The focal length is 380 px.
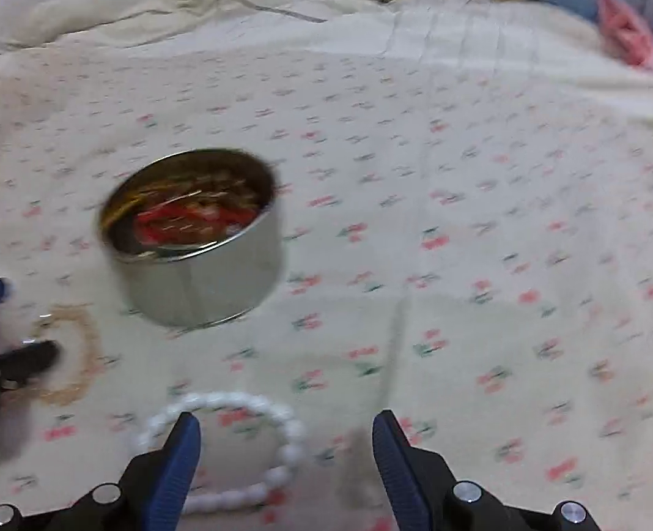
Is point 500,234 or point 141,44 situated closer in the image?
point 500,234

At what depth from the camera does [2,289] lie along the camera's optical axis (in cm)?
17.8

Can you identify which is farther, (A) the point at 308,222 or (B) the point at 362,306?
(A) the point at 308,222

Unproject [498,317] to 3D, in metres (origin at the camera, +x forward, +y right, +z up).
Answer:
(0.167, 0.083, -0.022)

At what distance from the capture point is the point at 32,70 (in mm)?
363

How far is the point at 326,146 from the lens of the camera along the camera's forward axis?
0.947ft

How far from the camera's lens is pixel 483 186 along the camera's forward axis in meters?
0.245

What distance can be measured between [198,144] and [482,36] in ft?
1.576

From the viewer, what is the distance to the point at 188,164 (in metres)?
0.215

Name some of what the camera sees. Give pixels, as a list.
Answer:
- peach bracelet (79, 359)

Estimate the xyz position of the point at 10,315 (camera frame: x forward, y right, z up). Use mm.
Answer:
(184, -208, -24)

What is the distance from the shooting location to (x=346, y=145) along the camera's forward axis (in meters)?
0.287

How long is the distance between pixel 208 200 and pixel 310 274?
76 mm

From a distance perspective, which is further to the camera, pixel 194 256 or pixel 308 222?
pixel 308 222

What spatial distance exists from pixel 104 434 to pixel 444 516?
0.150 metres

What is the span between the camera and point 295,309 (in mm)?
181

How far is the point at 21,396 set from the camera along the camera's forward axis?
0.468ft

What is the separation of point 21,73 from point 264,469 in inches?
22.50
